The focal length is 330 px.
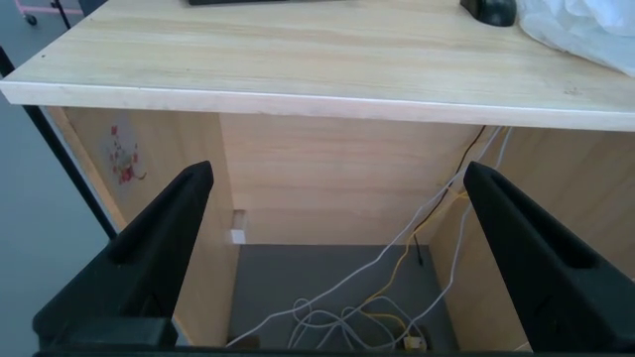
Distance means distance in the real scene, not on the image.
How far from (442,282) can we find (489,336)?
0.260 metres

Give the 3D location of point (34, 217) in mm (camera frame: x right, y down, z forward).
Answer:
(-1080, 112, 1274)

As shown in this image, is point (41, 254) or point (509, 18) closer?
point (509, 18)

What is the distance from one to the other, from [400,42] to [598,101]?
0.183m

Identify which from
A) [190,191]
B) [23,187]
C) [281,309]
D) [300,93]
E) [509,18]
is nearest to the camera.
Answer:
[190,191]

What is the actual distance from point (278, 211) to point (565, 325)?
1016 millimetres

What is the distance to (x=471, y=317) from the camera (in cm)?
97.4

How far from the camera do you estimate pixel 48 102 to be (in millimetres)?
241

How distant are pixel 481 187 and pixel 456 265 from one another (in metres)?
1.036

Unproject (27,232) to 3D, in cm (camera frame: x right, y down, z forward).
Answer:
(-108.0, 16.6, 124.4)

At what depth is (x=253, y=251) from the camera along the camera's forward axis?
117.9cm

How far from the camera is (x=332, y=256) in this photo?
118.8 centimetres

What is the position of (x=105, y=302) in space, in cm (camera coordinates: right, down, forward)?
(-4.4, 2.4, 7.0)

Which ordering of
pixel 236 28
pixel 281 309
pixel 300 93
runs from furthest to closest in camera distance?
pixel 281 309 → pixel 236 28 → pixel 300 93

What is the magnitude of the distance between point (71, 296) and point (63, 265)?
1.419m

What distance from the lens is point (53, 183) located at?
53.15 inches

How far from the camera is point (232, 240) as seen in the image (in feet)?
3.414

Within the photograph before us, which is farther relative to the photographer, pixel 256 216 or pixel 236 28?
pixel 256 216

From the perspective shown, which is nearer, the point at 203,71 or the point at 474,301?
the point at 203,71

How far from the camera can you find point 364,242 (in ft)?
4.031

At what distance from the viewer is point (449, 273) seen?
109.0cm

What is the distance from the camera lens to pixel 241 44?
0.990 ft

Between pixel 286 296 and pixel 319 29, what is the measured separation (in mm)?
924
